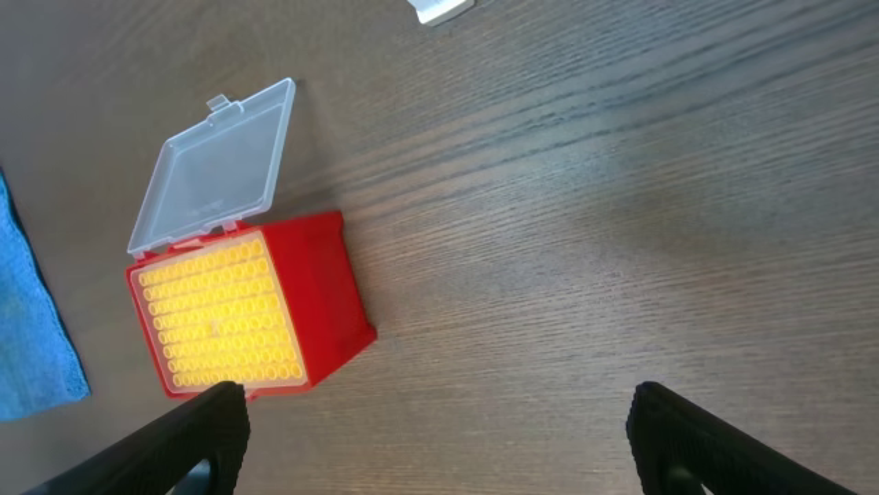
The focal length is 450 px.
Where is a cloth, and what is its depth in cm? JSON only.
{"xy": [28, 330], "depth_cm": 46.4}
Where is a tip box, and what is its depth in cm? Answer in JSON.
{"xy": [235, 316], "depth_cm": 23.7}
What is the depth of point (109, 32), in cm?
32.4
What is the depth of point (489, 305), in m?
0.236
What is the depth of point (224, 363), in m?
0.246
